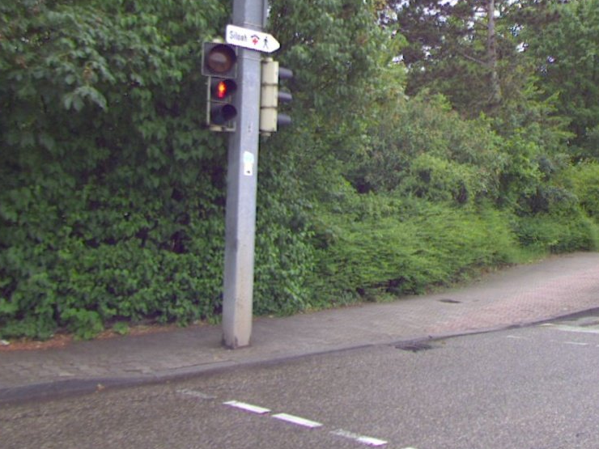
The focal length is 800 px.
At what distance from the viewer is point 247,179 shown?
11.6m

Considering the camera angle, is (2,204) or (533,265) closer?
(2,204)

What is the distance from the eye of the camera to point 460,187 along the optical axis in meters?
18.4

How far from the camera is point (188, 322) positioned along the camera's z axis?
34.3 ft

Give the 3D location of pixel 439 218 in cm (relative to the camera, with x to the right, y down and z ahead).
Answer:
(289, -14, 1637)

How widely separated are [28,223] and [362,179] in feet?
36.8

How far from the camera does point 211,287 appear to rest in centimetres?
1078

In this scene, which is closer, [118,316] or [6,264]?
[6,264]

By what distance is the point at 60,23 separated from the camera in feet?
26.6

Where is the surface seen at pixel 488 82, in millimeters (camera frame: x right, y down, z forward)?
(7067, -5081, 29553)

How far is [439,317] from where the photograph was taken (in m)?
11.7

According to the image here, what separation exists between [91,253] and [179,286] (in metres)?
1.24

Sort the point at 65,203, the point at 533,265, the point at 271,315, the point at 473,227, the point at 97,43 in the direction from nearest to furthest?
1. the point at 97,43
2. the point at 65,203
3. the point at 271,315
4. the point at 473,227
5. the point at 533,265

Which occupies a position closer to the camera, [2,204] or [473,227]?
[2,204]

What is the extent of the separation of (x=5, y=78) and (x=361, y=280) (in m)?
7.01

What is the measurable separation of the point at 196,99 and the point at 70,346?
10.2 ft

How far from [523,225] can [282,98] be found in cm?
1796

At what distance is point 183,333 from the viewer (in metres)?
9.80

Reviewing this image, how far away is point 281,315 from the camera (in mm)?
11186

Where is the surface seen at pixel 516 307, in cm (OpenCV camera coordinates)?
(351, 129, 1289)

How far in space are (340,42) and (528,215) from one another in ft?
62.3

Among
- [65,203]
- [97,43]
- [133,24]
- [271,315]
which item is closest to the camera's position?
[97,43]

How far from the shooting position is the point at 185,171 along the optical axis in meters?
9.64
